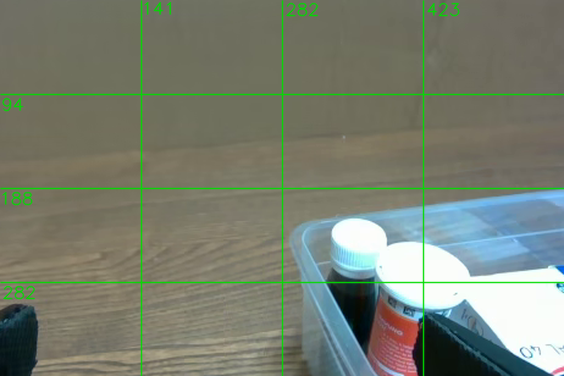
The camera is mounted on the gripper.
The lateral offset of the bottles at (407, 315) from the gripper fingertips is 70 millimetres to the right.
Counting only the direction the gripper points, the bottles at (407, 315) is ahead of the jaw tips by 43 millimetres.
